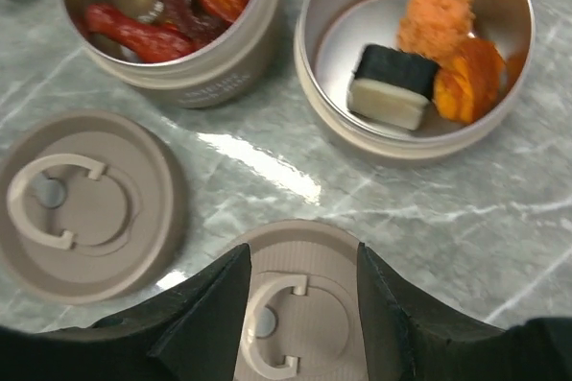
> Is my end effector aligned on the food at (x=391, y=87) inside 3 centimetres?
No.
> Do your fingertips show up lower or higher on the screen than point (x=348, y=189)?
Lower.
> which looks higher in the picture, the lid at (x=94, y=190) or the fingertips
The lid at (x=94, y=190).
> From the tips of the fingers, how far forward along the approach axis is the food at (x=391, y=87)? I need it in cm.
8
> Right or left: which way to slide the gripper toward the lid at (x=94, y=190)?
left
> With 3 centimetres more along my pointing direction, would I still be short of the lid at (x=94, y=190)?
Yes.
